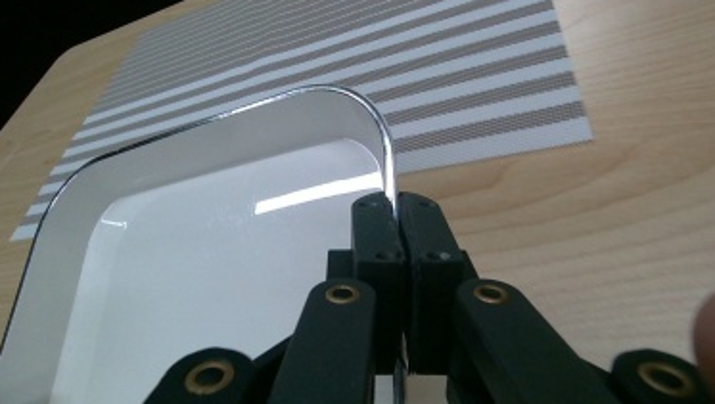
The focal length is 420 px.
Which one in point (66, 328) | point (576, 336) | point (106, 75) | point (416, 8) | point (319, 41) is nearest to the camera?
point (576, 336)

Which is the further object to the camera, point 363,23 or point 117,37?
point 117,37

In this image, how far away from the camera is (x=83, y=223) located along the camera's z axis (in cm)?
19.3

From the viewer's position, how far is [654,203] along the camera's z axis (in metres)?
0.164

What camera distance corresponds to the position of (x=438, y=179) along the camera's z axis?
0.214 m

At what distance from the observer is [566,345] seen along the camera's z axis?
57mm

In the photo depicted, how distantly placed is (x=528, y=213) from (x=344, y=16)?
239mm

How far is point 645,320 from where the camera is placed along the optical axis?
0.474 ft

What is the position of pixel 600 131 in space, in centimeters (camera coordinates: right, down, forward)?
(11.2, -3.3, 19.1)

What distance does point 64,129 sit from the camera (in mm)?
448

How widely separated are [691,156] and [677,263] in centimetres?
5.0

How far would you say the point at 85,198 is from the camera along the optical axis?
193 millimetres

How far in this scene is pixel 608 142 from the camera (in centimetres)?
18.6

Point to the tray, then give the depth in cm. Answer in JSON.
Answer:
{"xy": [200, 270], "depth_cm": 16.9}

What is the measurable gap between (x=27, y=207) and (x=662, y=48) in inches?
19.51

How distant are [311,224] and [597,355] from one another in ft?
0.367

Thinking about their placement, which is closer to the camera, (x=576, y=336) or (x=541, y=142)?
(x=576, y=336)

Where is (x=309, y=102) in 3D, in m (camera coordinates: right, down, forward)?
(-0.018, -0.038, 0.157)
